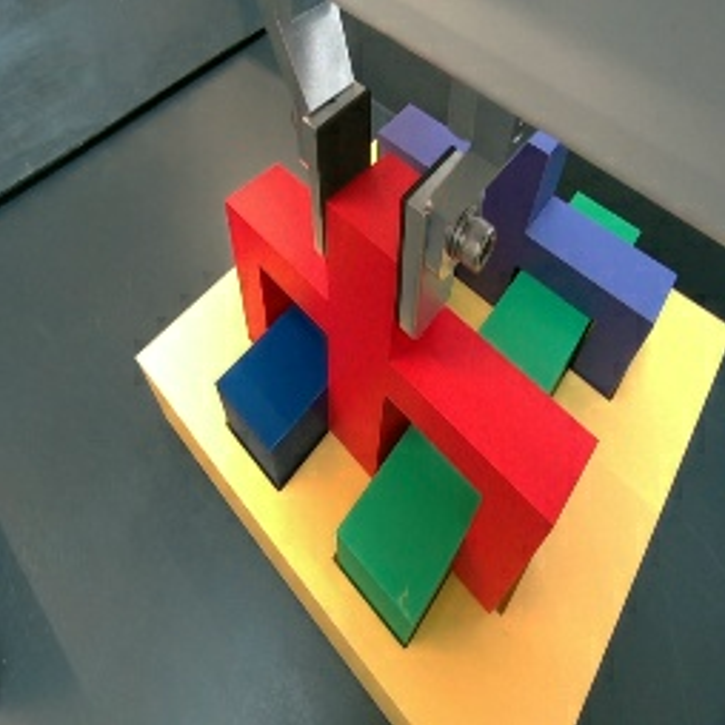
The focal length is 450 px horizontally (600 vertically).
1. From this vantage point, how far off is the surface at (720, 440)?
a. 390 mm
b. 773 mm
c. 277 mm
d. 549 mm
c.
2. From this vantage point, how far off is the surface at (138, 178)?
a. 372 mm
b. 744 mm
a.
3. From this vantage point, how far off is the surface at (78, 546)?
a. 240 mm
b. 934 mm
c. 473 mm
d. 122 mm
a.
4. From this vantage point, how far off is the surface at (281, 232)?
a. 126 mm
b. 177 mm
b.
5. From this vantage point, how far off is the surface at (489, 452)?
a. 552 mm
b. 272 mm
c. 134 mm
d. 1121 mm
c.
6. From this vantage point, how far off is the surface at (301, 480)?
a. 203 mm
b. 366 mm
a.
